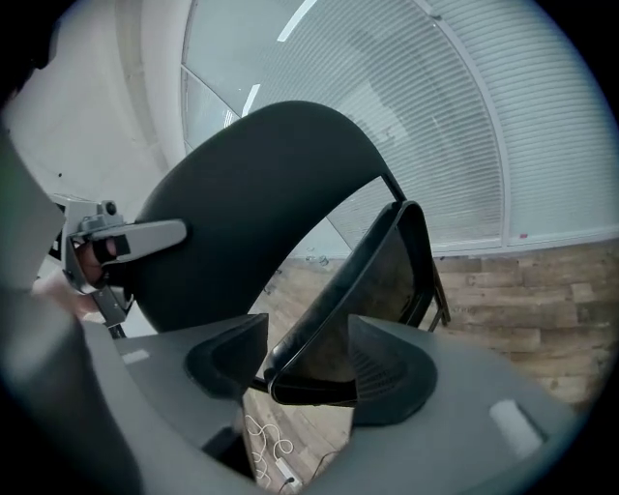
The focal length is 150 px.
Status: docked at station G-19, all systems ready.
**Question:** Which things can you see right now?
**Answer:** I can see a black chair, a gripper-like device, horizontal blinds, a wood-look floor, a white cord and my gripper's jaws.

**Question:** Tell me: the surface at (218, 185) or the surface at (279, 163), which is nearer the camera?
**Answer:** The surface at (218, 185)

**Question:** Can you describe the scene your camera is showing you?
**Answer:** I'm looking at a black chair tilted at an angle in my view, standing on a wood-look floor. Behind it is a large window or glass panel with horizontal blinds, next to pale walls. Another gripper-like device is at the left, touching or close to the chair, and my own gripper's jaws are at the bottom.

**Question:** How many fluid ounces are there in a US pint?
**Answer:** There are 16 US fluid ounces in a US pint.

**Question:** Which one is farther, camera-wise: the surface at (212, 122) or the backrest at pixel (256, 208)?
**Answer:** The surface at (212, 122)

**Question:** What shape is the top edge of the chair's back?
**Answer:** Rounded, a smooth curve

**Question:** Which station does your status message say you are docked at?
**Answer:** Station G-19

